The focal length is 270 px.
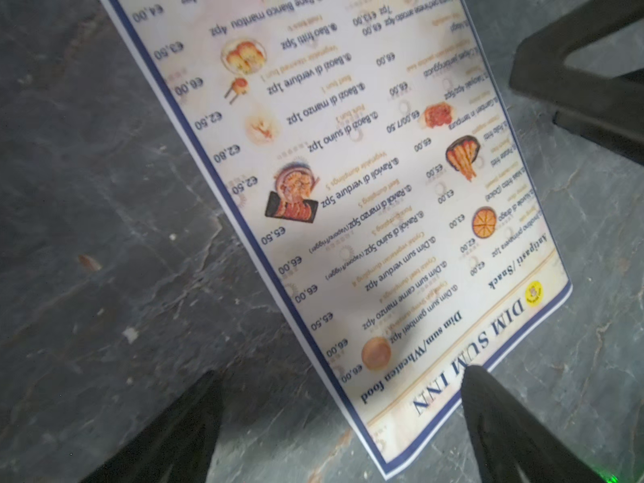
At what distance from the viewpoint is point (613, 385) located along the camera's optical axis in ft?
0.534

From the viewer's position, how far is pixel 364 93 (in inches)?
4.45

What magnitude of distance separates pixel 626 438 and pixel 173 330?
276 mm

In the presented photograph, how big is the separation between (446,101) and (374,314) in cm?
10.0

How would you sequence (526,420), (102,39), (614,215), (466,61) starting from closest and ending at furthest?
(526,420) < (102,39) < (466,61) < (614,215)

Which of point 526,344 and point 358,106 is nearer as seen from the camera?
point 358,106

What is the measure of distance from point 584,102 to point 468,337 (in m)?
0.101

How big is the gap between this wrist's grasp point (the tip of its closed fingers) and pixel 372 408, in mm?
32

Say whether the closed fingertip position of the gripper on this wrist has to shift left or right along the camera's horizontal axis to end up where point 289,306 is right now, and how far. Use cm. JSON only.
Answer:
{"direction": "left", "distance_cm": 1.9}

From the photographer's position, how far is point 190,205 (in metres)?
0.097

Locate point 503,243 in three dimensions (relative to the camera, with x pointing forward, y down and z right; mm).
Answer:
(136, 1, 96)

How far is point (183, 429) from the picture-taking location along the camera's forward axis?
0.078 m

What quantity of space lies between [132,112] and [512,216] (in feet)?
0.564

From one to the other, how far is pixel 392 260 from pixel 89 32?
5.08 inches

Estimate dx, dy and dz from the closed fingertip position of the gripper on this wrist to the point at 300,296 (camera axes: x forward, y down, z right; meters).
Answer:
(0.012, -0.028, -0.014)

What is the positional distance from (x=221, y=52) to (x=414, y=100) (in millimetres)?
82

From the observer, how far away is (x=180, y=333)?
0.097m

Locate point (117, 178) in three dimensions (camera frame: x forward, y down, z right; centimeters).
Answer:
(9.1, -1.9, -6.6)

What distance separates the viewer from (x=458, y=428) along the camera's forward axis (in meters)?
0.132

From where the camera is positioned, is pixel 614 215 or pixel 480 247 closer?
pixel 480 247

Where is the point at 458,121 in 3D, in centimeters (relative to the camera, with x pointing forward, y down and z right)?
(12.7, -5.5, 6.7)

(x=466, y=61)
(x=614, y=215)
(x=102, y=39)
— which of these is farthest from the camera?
(x=614, y=215)

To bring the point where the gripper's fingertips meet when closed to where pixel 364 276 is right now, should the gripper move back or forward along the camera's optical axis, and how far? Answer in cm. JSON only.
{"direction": "forward", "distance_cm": 1.9}

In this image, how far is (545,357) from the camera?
14.6 cm

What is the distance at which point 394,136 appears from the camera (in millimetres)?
118

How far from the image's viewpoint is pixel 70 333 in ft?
0.293
